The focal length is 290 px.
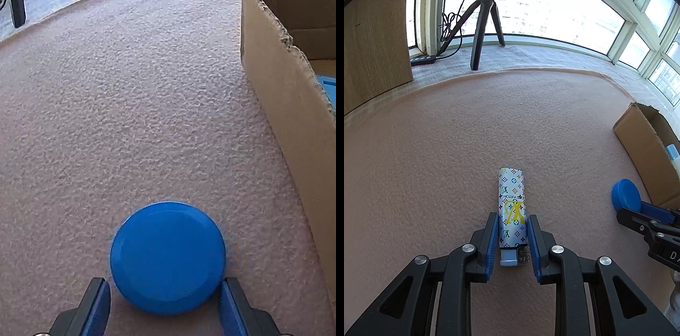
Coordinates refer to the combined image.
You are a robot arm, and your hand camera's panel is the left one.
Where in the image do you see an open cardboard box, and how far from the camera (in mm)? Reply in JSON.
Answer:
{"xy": [296, 107], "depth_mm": 108}

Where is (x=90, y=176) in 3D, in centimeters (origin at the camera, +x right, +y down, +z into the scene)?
(-4.3, 0.4, 16.0)

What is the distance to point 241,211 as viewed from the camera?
137 millimetres

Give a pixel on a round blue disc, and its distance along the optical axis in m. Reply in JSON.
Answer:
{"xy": [166, 258], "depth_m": 0.112}

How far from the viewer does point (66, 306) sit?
0.125 m

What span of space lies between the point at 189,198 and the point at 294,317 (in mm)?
76

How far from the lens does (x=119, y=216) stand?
0.145 metres

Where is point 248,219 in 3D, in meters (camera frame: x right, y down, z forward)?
(0.038, 0.024, 0.134)

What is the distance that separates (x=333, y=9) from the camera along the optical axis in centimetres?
14.5

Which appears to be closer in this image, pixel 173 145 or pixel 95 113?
pixel 173 145

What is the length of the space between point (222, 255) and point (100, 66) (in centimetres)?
16.2

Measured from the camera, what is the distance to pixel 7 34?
0.923ft

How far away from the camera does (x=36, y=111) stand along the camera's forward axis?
0.196 meters

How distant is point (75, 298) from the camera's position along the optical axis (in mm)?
127

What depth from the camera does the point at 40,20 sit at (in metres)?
0.269

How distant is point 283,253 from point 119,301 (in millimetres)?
79

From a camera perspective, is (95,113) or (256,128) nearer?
(256,128)

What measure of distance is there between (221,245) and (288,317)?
0.149ft

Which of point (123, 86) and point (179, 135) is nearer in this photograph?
point (179, 135)
